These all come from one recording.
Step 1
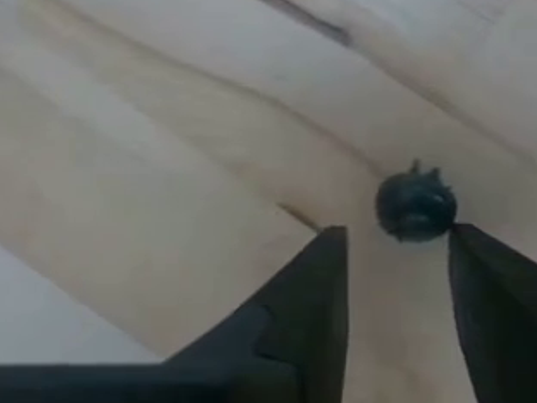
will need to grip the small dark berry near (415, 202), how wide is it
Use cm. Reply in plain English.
The true width of the small dark berry near (415, 202) is 1.6 centimeters.
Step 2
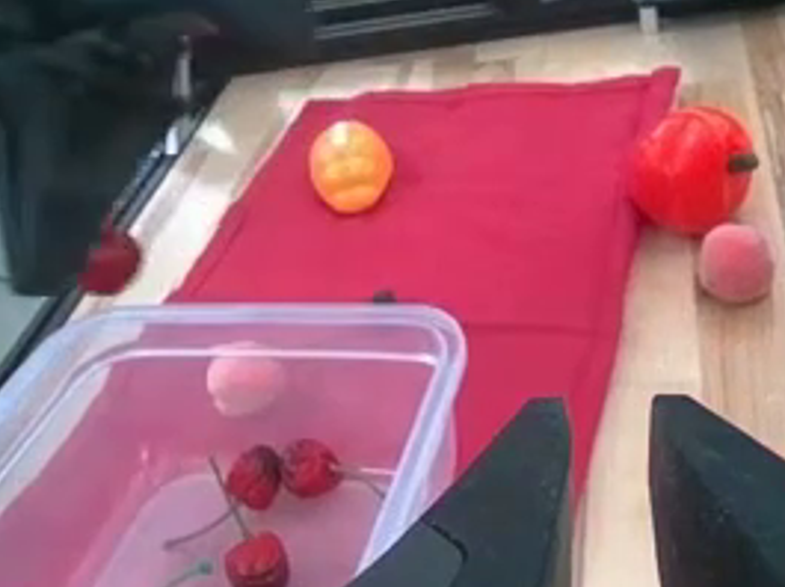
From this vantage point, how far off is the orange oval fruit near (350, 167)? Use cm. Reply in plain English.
The distance between the lens and the orange oval fruit near (350, 167) is 51.5 centimeters.
